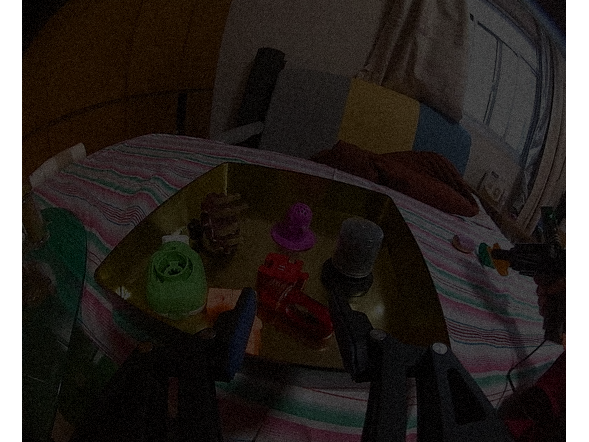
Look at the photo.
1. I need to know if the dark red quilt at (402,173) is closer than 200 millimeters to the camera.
no
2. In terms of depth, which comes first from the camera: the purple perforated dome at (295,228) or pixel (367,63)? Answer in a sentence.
In the depth comparison of the purple perforated dome at (295,228) and pixel (367,63), the closer one is the purple perforated dome at (295,228).
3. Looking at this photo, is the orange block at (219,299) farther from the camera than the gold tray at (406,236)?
no
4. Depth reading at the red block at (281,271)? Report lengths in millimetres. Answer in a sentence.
From the viewpoint of this photo, the red block at (281,271) is 195 millimeters away.
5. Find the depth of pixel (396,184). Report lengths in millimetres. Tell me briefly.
From the lens, pixel (396,184) is about 521 millimeters away.
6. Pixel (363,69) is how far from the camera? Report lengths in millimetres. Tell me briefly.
The range from the camera to pixel (363,69) is 967 millimeters.
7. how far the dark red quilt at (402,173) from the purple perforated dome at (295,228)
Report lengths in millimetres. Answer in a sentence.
The real-world distance between the dark red quilt at (402,173) and the purple perforated dome at (295,228) is approximately 417 millimeters.
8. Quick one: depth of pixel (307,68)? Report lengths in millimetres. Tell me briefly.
Pixel (307,68) is at a depth of 1054 millimeters.
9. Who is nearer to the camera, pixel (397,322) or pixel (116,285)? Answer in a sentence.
From the camera's viewpoint, the closer of pixel (397,322) and pixel (116,285) is pixel (116,285).
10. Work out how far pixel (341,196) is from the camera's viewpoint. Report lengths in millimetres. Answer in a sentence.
From where the picture was taken, pixel (341,196) is about 330 millimeters away.
